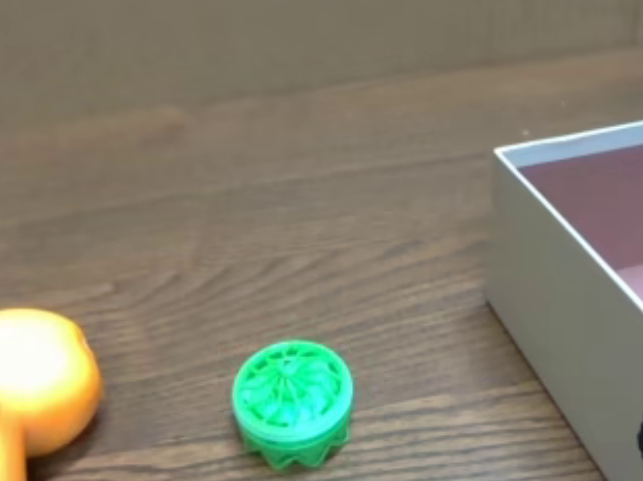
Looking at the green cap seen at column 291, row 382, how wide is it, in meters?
0.048 meters
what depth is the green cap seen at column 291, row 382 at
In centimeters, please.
28.4 centimeters
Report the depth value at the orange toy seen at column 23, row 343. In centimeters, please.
27.2 centimeters
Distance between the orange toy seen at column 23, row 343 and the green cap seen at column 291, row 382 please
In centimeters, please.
11.0 centimeters
